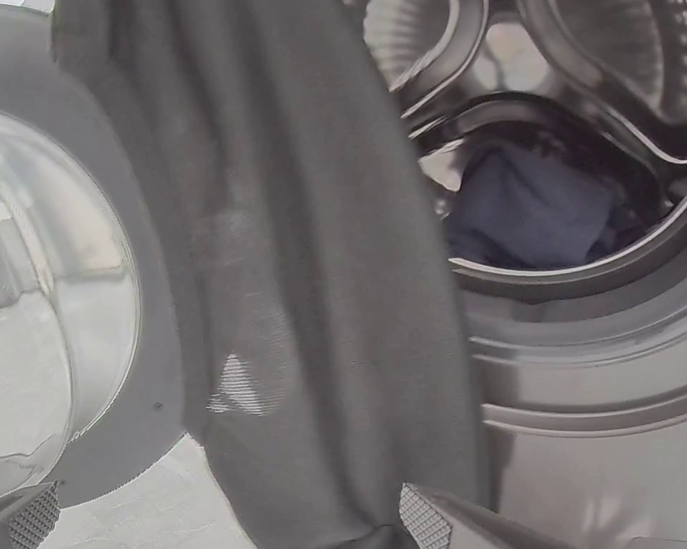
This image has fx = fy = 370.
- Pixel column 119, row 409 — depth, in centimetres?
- Estimated at 23.6 cm.
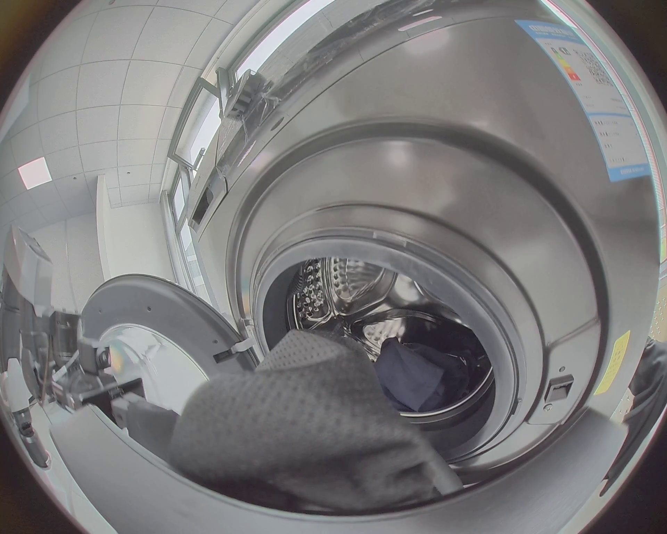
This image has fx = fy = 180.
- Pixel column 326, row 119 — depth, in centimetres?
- Estimated at 10.5 cm.
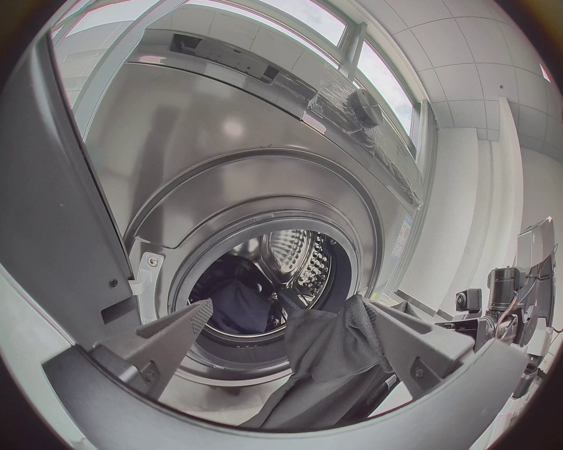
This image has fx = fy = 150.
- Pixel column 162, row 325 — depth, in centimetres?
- Estimated at 5.4 cm.
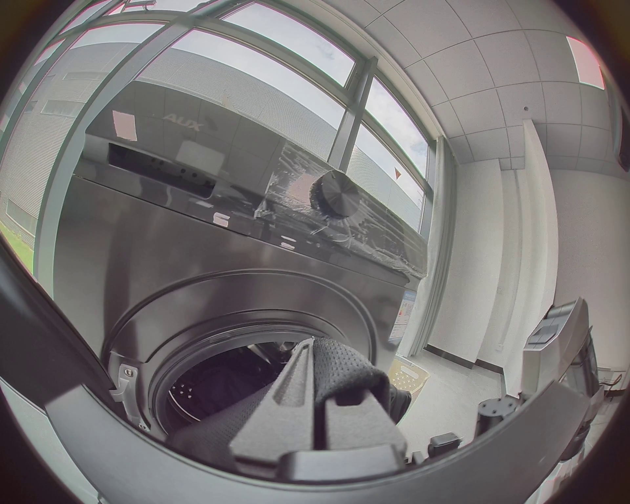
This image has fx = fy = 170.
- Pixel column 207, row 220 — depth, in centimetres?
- Estimated at 13.7 cm.
